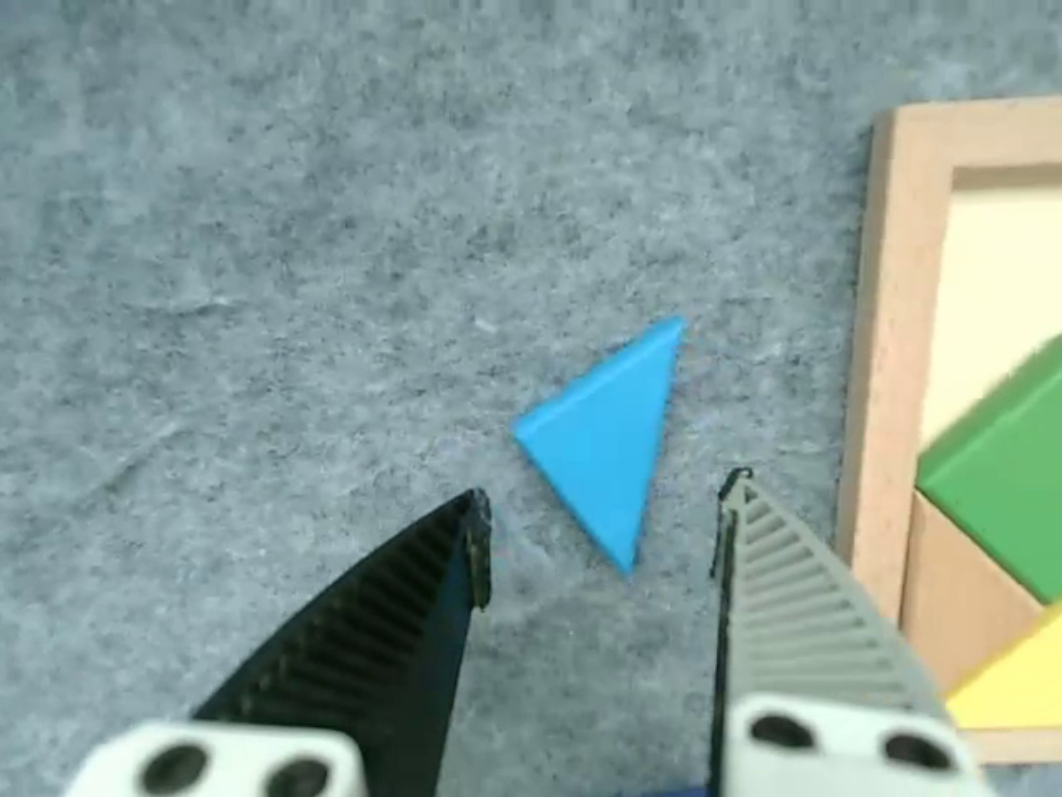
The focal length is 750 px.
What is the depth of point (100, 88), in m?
0.121
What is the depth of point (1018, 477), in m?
0.124
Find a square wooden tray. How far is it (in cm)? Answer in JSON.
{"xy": [959, 266], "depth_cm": 12.3}
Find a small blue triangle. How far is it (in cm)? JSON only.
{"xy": [591, 439], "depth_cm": 12.7}
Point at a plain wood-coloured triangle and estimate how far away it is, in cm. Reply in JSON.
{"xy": [968, 610], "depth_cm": 13.2}
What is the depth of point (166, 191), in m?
0.125
